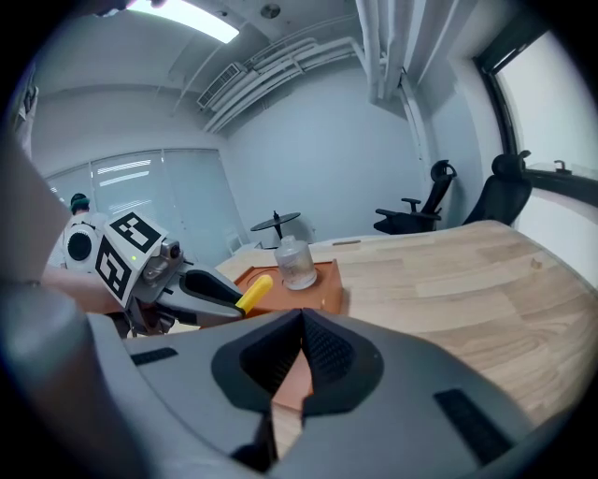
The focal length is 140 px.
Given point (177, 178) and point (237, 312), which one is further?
point (177, 178)

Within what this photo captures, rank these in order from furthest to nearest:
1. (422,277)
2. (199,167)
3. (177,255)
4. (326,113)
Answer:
(199,167), (326,113), (422,277), (177,255)

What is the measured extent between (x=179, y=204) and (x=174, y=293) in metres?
2.35

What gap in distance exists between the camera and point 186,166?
1748 millimetres

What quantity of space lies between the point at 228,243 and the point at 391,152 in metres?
2.74

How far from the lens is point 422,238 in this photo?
1.341 feet

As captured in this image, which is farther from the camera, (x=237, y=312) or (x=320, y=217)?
(x=320, y=217)

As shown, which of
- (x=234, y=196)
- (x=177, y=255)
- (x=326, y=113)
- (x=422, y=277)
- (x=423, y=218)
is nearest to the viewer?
(x=177, y=255)

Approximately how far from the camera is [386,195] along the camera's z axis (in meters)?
1.73

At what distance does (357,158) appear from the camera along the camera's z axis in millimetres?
1699

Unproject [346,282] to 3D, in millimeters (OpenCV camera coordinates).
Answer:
(113, 110, 339)

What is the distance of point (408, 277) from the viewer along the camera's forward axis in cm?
27.7

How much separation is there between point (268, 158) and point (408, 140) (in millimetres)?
2106

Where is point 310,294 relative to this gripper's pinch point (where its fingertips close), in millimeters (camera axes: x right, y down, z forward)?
(23, 43, 128)

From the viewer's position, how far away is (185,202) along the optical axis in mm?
1762

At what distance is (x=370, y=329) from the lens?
0.234 feet

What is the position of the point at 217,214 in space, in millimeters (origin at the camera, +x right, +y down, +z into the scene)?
(-1471, -416, 2239)

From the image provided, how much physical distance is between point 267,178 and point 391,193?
1947 millimetres

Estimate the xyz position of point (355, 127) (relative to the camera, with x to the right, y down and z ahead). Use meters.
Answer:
(0.727, -1.492, 1.548)

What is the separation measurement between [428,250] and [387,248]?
0.13 metres

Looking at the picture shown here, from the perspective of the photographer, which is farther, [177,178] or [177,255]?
[177,178]

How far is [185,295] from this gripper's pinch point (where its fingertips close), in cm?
12.8

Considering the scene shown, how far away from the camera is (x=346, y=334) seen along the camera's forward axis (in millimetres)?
69

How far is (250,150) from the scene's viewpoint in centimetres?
222.2

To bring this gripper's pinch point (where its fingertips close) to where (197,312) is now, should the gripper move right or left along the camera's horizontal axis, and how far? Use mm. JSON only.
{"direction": "left", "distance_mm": 106}

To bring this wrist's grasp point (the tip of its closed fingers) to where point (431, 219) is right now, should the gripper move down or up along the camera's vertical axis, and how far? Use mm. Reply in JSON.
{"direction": "up", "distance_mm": 201}

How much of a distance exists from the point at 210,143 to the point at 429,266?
3.27m
